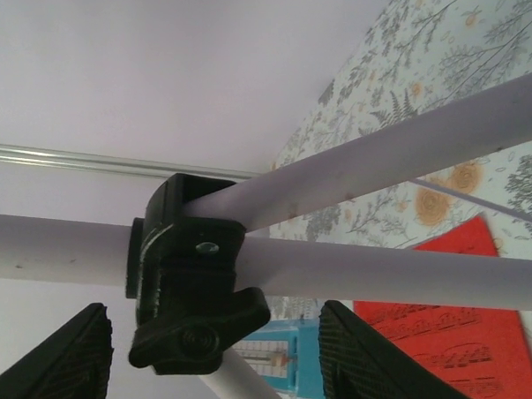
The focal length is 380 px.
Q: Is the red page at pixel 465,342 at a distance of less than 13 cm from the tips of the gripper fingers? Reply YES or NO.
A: NO
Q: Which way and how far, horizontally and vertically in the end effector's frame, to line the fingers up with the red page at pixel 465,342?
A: 19.5 cm to the right, 16.2 cm down
